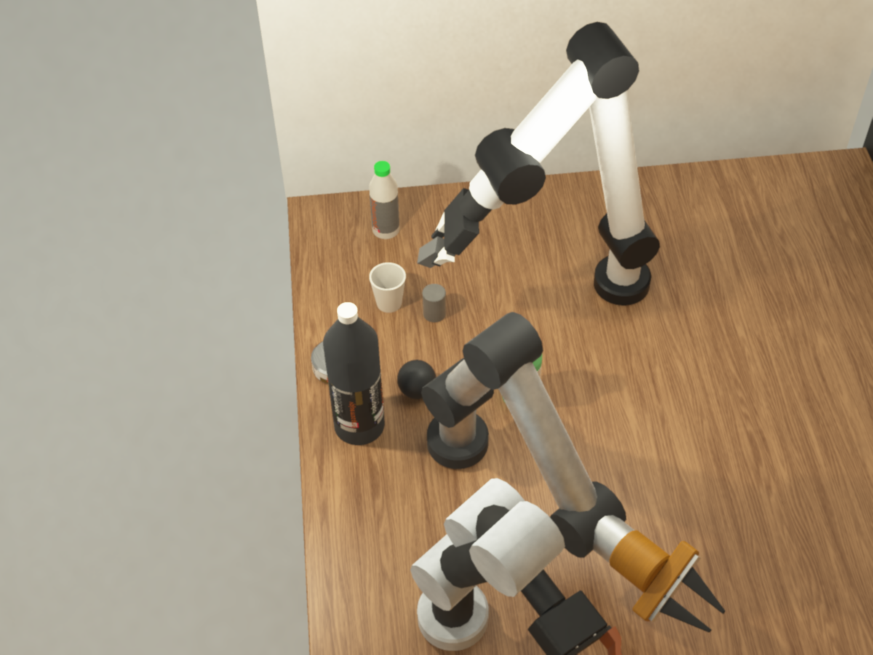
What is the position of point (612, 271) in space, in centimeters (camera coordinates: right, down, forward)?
(32.1, -10.3, 235.5)

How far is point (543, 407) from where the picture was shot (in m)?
1.87

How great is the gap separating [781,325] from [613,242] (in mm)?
354

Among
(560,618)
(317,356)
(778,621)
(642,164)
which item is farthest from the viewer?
(642,164)

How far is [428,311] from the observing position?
2.34m

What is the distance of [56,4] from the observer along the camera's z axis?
14.201 ft

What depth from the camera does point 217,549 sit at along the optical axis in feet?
9.96

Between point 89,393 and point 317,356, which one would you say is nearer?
point 317,356

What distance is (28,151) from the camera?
12.752 feet

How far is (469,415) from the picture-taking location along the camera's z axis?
208.8 cm

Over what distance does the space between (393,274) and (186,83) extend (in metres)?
1.96

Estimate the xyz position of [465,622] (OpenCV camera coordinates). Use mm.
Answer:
(45, 447, 1951)

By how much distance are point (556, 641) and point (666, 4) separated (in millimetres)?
1297

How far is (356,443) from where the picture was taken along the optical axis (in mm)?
2194

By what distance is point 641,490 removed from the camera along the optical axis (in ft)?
7.01

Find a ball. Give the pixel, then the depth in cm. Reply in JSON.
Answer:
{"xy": [415, 378], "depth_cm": 220.7}

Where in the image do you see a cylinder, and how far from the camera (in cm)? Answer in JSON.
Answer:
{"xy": [434, 303], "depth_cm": 231.8}

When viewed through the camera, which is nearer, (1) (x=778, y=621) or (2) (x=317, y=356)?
(1) (x=778, y=621)

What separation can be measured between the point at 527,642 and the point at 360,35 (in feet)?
3.78
